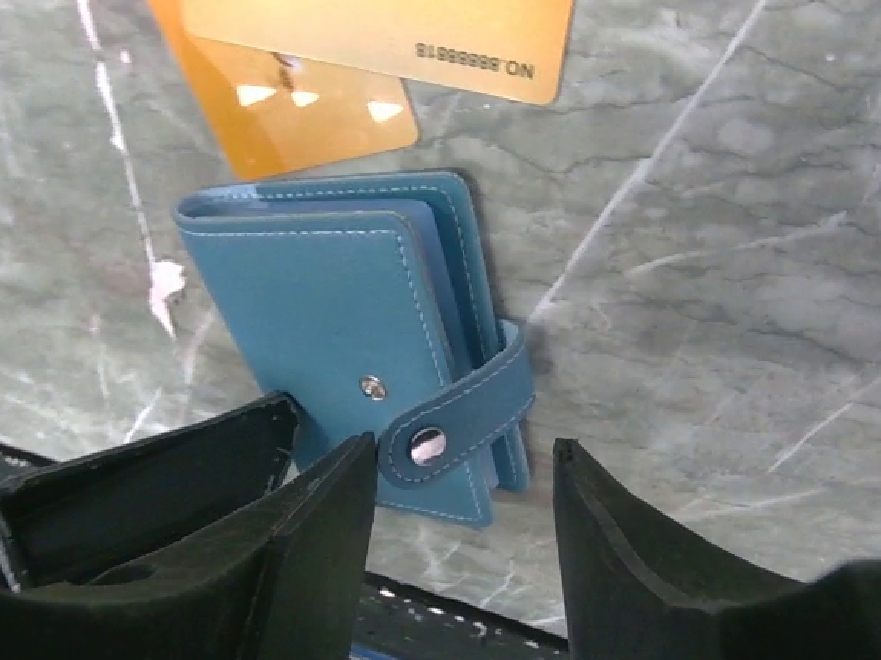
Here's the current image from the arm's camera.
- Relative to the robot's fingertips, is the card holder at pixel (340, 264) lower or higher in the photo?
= higher
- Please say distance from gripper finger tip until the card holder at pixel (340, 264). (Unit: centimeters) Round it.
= 5
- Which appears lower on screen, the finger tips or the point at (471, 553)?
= the point at (471, 553)
